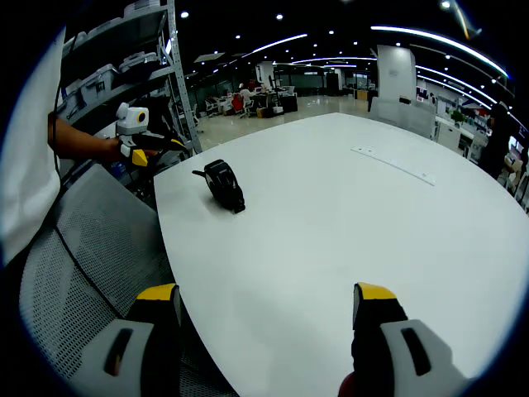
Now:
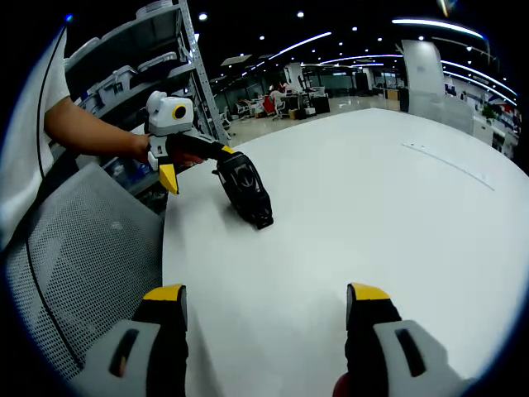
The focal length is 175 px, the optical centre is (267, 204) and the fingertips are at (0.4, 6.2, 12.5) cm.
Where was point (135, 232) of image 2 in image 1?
[136, 223]
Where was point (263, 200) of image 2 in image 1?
[238, 194]
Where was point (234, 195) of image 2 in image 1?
[217, 191]
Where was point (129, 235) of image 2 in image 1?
[132, 225]
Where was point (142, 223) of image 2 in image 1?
[140, 215]
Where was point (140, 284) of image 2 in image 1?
[147, 265]
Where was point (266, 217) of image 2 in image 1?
[240, 205]
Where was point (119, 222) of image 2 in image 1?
[123, 214]
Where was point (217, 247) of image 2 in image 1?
[201, 232]
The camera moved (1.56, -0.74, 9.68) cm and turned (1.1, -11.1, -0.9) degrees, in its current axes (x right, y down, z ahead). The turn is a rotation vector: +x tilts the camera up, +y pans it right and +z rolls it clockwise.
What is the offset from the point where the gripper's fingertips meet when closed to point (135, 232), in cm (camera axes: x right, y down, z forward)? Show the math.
Same point in image 1: (136, 223)
Lens distortion: large, but it mostly cancels out here
With the camera's turn undone = (136, 223) rotated by (-1.1, 11.1, 0.9) degrees = (182, 223)
Disparity in x = 182 - 135 = 47 px
Pixels from centre = 182 - 267 = -85 px
Depth = (focal length * move right - pixels from centre * move ahead) / disparity = (175 * 1.56 - (-85) * 9.68) / 47 = (273 - (-822.8)) / 47 = 1095.8 / 47 = 23.3 cm
Right of the camera ≈ -22.3 cm
Down from the camera ≈ 4.8 cm
Offset = (right, down, depth) - fingertips = (-22.3, 4.8, 23.3) - (0.4, 6.2, 12.5) = (-22.7, -1.4, 10.8) cm
Between the fingers? no
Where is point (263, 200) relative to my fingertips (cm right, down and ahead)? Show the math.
Same point in image 1: (238, 194)
Lens distortion: small
With the camera's turn undone = (238, 194) rotated by (-1.1, 11.1, 0.9) degrees = (272, 197)
Disparity in x = 272 - 263 = 9 px, too small to triangulate
Depth by eye ≈ 22.2 cm
Right of the camera = (x - centre x) * depth / focal length = (263 - 267) * 22.2 / 175 = -0.5 cm
Down from the camera = (y - centre y) * depth / focal length = (200 - 204) * 22.2 / 175 = -0.5 cm
Offset = (right, down, depth) - fingertips = (-0.5, -0.5, 22.2) - (0.4, 6.2, 12.5) = (-0.9, -6.7, 9.7) cm
Between the fingers? no
